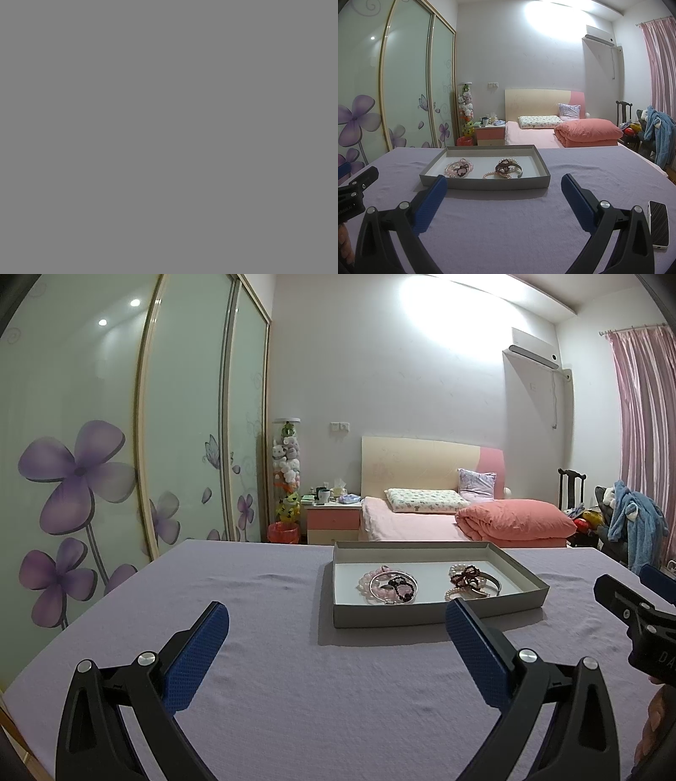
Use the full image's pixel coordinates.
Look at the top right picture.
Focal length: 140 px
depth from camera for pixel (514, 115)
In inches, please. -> 91.0 in
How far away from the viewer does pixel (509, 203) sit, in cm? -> 26.4 cm
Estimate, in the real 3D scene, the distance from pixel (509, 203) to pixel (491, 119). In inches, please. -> 81.4 in
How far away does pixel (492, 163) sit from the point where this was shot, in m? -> 0.432 m
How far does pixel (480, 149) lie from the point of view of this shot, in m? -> 0.490 m
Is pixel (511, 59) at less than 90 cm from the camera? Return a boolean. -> False
